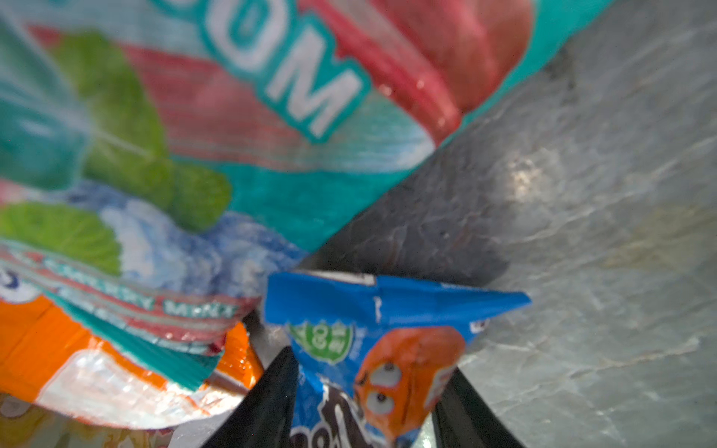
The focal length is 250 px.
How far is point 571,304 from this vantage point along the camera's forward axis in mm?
73

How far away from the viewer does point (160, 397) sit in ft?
0.303

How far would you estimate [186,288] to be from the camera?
5.5 cm

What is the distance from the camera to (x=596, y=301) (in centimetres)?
7.1

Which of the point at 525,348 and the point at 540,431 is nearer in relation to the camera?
the point at 525,348

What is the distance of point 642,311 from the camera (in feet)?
0.226

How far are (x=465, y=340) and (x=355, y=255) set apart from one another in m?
0.037

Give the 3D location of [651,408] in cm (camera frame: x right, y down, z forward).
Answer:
(10.0, 6.1, 8.6)

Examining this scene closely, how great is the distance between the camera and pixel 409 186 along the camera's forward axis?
65mm

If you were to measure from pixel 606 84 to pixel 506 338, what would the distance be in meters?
0.072

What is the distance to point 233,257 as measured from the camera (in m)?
0.051

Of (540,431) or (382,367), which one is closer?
(382,367)

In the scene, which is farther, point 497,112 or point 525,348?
point 525,348

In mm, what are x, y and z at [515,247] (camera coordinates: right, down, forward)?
(42, 7, 68)

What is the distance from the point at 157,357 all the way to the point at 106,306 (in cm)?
2.7

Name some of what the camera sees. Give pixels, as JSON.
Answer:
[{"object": "orange pouch", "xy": [39, 341]}]

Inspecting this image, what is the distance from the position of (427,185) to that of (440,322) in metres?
0.031

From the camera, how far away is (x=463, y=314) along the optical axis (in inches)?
2.37
